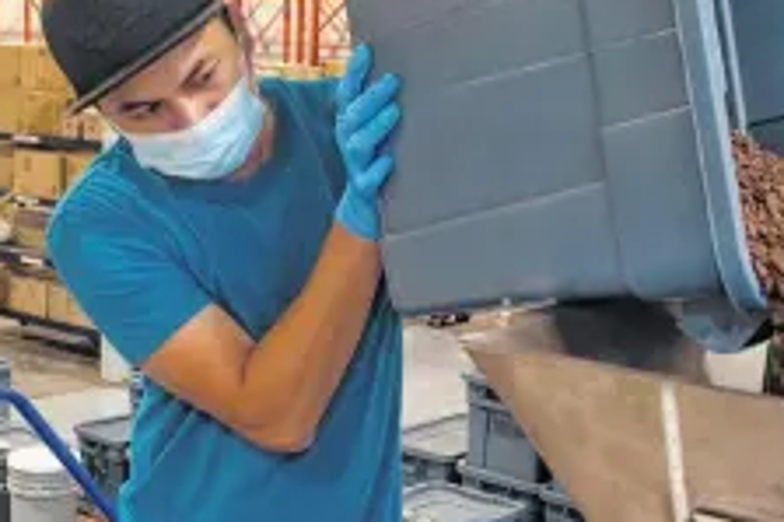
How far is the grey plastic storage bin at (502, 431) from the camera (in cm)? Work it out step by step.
Endpoints: (464, 375), (537, 484)
Physical size: about 46.4 cm
Size in the image = sqrt((537 - 464)^2 + (484 - 375)^2) = 131 px
Focal length: about 1440 px
Depth = focal length * physical size / size in the image = 1440 * 46.4 / 131 = 510.0 cm
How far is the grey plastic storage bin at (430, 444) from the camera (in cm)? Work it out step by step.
Endpoints: (449, 414), (449, 482)
Physical size: about 26.1 cm
Size in the image = 482 - 414 = 68 px
Depth = focal length * physical size / size in the image = 1440 * 26.1 / 68 = 552.7 cm
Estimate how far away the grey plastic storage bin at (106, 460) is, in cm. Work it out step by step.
Endpoints: (113, 415), (113, 497)
Physical size: about 33.5 cm
Size in the image = 497 - 415 = 82 px
Depth = focal length * physical size / size in the image = 1440 * 33.5 / 82 = 588.3 cm
